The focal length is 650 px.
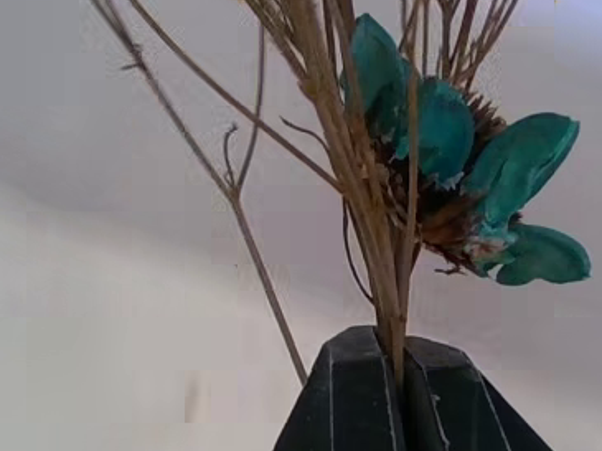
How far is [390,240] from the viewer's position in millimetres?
98

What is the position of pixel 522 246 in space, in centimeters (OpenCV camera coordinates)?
(3.7, 0.4, 10.6)

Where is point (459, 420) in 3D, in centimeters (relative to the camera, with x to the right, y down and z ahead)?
(1.7, 2.1, 6.8)

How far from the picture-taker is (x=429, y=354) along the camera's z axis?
0.084 meters

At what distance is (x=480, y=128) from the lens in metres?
0.107

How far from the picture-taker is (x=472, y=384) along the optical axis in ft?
0.245

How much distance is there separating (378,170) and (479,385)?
39 millimetres

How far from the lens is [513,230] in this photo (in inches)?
4.13

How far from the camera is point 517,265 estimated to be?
10.8 centimetres

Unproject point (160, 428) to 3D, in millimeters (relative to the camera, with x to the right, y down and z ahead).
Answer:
(-55, 80, 255)

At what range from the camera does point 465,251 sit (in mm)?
104

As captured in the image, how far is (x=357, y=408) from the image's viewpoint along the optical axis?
7.1 centimetres

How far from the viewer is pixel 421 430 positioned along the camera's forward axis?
0.069 meters
